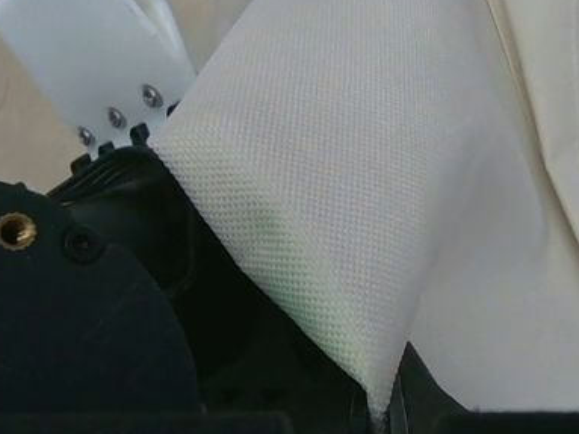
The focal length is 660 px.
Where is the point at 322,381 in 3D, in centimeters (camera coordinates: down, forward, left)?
(2.7, 10.8, -0.6)

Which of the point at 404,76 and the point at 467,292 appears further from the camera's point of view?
the point at 467,292

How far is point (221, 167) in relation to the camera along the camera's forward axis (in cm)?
12.5

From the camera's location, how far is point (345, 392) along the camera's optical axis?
0.331ft

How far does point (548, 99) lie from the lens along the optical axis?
0.286 meters

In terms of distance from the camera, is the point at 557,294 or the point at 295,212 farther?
the point at 557,294

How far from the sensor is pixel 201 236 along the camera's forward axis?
13.2cm

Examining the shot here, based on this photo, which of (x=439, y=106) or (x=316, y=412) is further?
(x=439, y=106)

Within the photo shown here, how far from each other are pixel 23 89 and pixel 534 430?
393 millimetres

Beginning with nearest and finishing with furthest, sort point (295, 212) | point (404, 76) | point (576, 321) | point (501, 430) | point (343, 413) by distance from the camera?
1. point (501, 430)
2. point (343, 413)
3. point (295, 212)
4. point (404, 76)
5. point (576, 321)

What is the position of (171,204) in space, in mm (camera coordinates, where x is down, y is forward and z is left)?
(-3, 134, 23)

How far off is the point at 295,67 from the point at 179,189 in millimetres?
34

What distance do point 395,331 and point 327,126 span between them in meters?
0.042

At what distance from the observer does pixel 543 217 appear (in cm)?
29.1

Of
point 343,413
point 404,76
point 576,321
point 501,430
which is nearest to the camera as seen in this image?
point 501,430

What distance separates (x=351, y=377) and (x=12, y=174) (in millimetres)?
322

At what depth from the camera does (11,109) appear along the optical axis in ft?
1.261

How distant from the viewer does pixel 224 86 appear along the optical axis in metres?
0.133

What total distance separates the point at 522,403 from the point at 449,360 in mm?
37

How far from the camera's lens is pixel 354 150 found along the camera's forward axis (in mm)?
128

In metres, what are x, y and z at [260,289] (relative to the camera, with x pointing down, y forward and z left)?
(0.013, 0.126, 0.005)

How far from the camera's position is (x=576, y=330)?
0.284 metres

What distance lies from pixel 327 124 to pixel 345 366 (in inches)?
1.85
